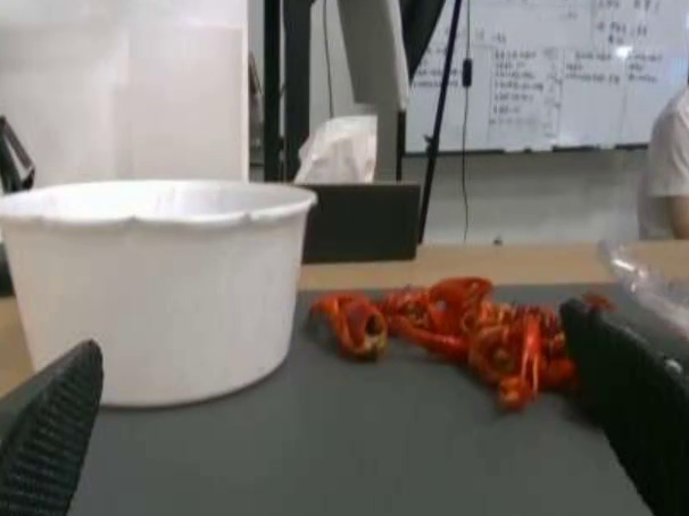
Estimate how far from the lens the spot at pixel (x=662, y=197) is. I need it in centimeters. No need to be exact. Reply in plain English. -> The distance between the lens and the spot at pixel (x=662, y=197) is 196 centimeters.
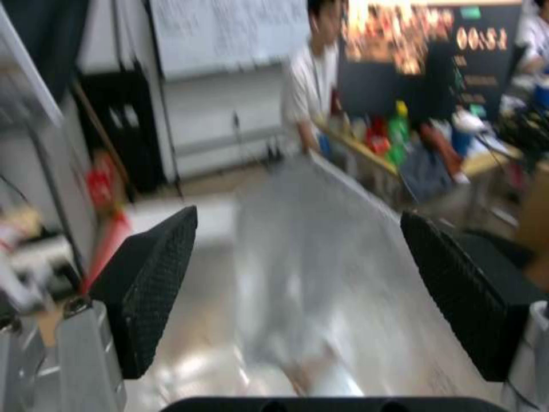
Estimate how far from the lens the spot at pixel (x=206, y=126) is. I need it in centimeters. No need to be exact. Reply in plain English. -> The distance between the lens and the spot at pixel (x=206, y=126) is 258 centimeters.
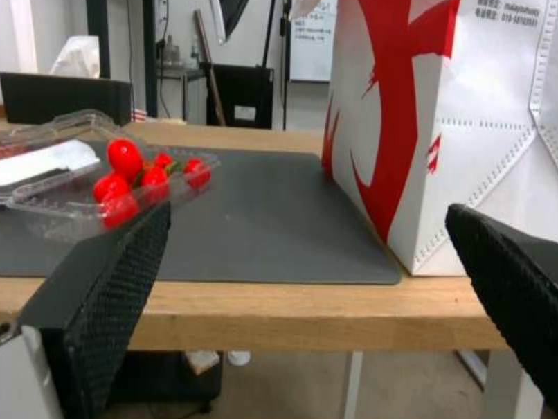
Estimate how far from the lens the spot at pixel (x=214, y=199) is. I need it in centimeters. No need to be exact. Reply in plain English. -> The distance between the lens and the spot at pixel (x=214, y=199) is 39 centimeters.
